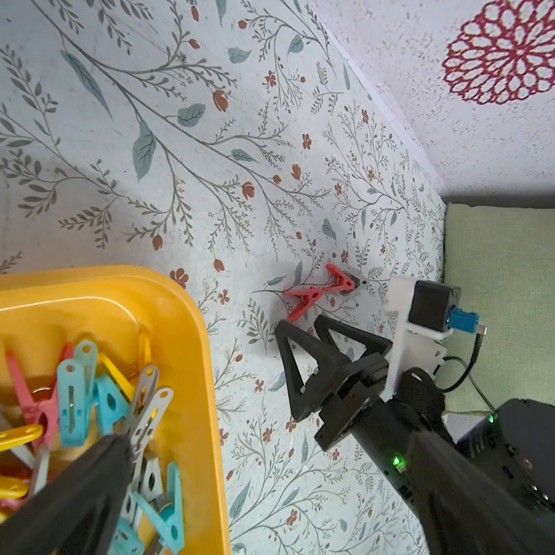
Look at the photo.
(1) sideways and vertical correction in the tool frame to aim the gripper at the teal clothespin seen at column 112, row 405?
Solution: 10.5 centimeters left, then 7.2 centimeters down
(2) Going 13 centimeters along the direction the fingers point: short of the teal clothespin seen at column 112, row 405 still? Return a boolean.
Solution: false
